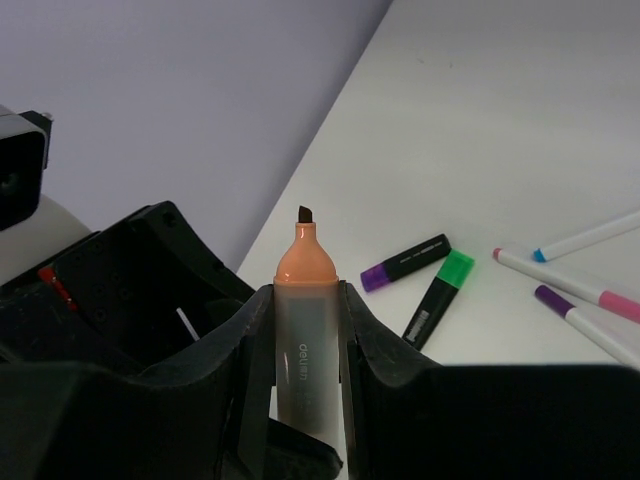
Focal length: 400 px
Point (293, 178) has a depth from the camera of 632 mm.
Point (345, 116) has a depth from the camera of 601 mm.
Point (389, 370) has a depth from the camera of 73 mm.
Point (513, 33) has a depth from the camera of 450 mm.
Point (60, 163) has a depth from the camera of 471 mm.
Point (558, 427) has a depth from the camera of 30 mm.
